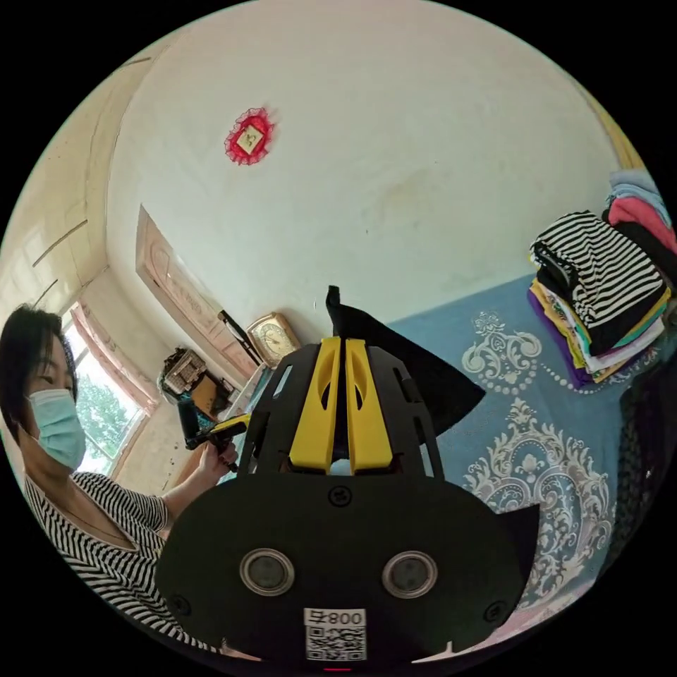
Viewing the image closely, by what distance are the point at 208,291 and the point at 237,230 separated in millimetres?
608

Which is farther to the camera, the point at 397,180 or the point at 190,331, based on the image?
the point at 190,331

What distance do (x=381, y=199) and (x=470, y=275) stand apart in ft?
1.305

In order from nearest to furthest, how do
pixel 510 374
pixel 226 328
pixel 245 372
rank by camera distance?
pixel 510 374 → pixel 226 328 → pixel 245 372

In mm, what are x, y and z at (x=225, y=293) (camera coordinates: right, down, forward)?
(-716, -306, 1068)

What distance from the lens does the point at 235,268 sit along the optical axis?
907 mm

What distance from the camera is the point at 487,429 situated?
1.059 feet

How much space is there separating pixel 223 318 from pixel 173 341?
1518mm

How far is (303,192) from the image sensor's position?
570mm

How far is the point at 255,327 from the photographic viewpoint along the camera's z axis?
3.590ft

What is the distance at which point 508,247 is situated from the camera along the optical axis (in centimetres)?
47.0

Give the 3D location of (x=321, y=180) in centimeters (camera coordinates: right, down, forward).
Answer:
(-6.9, -54.7, 52.7)

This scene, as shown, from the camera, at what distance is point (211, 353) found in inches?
72.61

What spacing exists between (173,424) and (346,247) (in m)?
3.002

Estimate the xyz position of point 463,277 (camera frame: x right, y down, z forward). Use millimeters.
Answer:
(435, -236, 605)

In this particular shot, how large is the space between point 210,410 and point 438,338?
8.084 feet

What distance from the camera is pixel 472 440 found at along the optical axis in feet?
1.084

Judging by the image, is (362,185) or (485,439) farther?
(362,185)

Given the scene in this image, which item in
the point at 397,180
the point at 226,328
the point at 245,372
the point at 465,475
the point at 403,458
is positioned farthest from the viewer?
the point at 245,372

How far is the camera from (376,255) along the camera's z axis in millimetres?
664

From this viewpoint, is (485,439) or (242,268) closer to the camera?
(485,439)

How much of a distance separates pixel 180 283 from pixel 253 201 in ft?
3.802

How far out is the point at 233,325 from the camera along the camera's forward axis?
1249 millimetres
